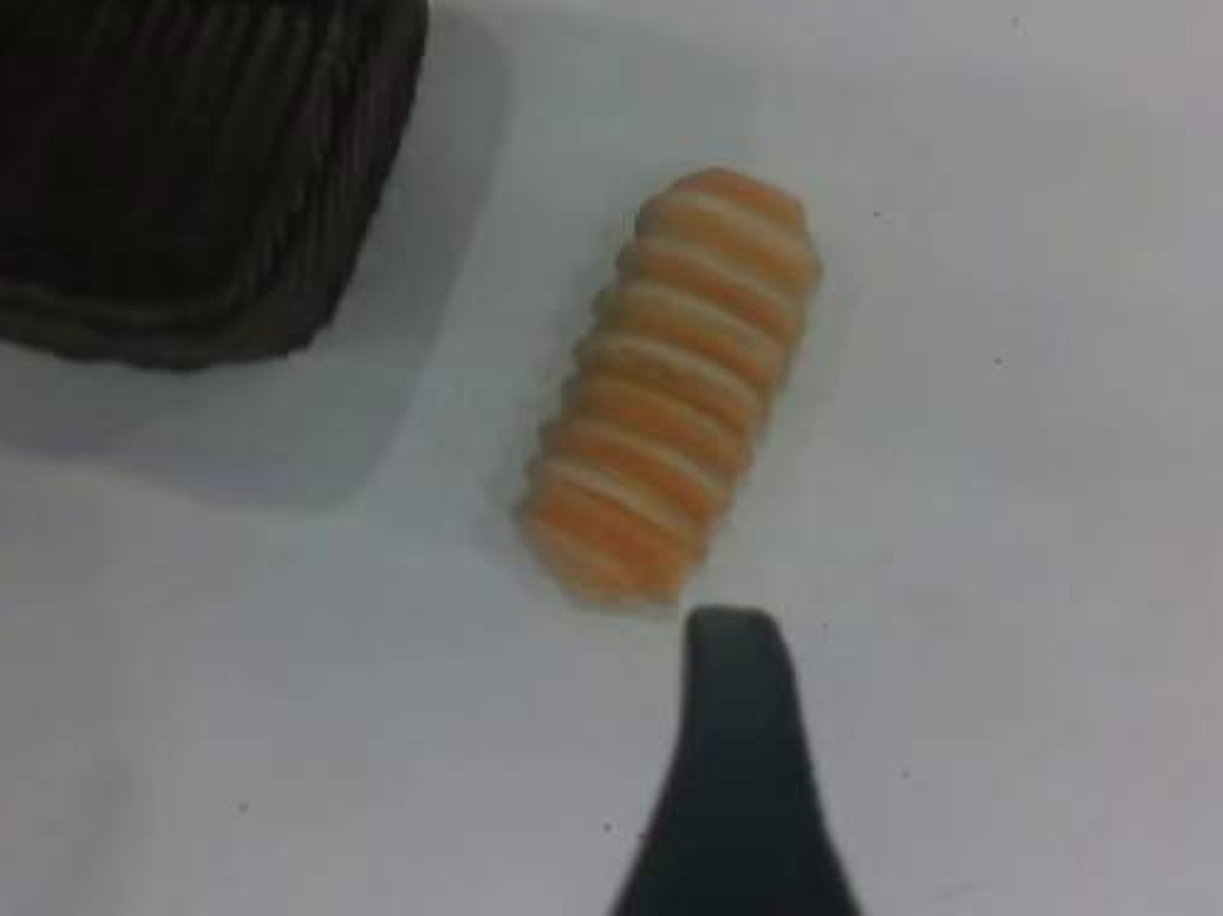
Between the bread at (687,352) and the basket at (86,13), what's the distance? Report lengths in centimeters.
About 26.5 centimeters
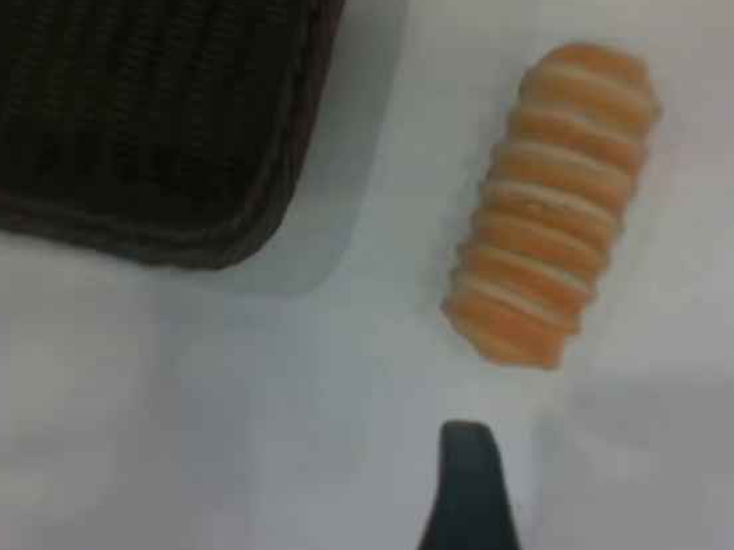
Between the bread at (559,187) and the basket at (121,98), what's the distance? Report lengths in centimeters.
About 23.8 centimeters
